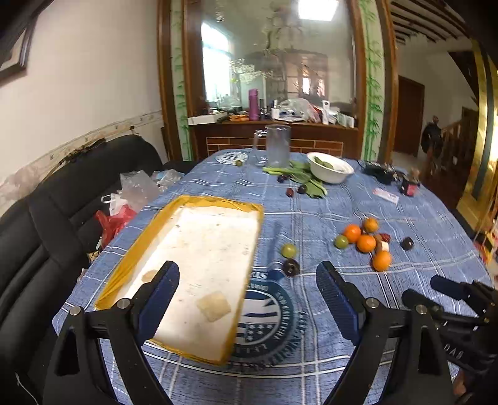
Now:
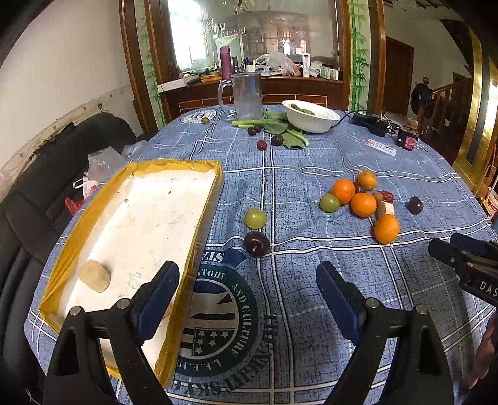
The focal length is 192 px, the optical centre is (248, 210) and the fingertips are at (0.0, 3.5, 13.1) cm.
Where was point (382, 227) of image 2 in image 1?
[378, 259]
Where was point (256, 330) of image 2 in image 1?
[292, 322]
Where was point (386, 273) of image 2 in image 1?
[380, 291]
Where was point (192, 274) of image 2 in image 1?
[247, 285]
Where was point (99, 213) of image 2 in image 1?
[155, 234]
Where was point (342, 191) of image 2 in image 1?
[351, 233]
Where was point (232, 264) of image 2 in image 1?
[275, 280]
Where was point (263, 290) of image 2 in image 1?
[296, 297]
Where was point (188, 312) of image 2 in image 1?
[241, 312]
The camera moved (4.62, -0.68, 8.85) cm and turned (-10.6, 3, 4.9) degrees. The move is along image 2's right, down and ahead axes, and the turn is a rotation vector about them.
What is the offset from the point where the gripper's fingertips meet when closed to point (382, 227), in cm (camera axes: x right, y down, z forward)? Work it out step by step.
Match in image 1: (378, 259)
Lens distortion: too large to triangulate
Estimated depth ~ 18.3 cm
Right of the camera ~ 15.7 cm
Down from the camera ~ 2.0 cm
Offset = (right, down, depth) - fingertips = (15.7, 2.0, 18.3) - (0.0, 3.5, 13.1) = (15.7, -1.5, 5.2) cm
Between the fingers? no
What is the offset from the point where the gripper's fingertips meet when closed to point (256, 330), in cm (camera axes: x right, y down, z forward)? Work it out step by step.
Match in image 1: (292, 322)
Lens distortion: too large to triangulate
Estimated depth ~ 13.7 cm
Right of the camera ~ 0.7 cm
Down from the camera ~ 10.0 cm
Offset = (right, down, depth) - fingertips = (0.7, 10.0, 13.7) - (0.0, 3.5, 13.1) = (0.7, 6.5, 0.6) cm
Between the fingers? no
